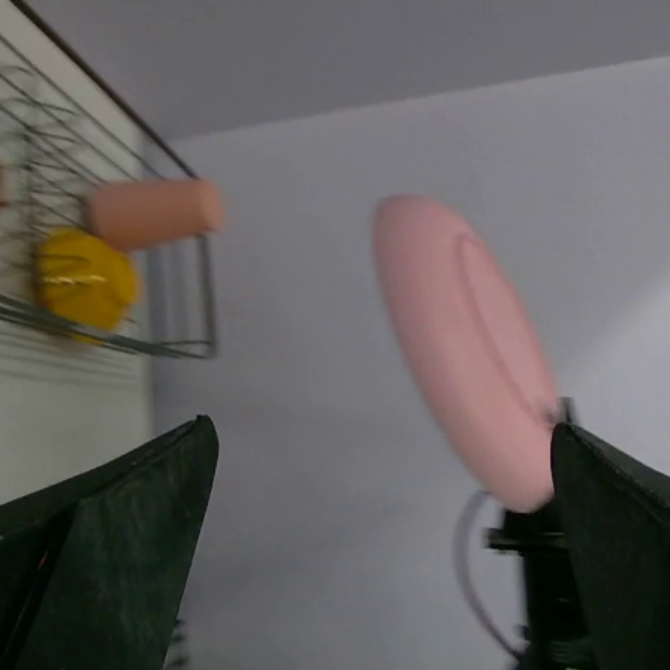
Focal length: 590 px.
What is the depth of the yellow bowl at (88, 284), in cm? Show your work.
Physical span ≈ 8.4 cm
Edge pixels: (66, 317), (103, 242)
Span in the image = √((103 − 66)² + (317 − 242)²) = 84 px
Depth = focal length × physical span / span in the image = 590 × 8.4 / 84 = 59.0 cm
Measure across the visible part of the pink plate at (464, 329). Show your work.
Physical span ≈ 17.8 cm
Edge pixels: (399, 197), (545, 500)
Span in the image = √((545 − 399)² + (500 − 197)²) = 336 px
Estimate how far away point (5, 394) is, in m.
0.529
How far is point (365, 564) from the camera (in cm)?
76.5
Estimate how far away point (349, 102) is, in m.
0.868
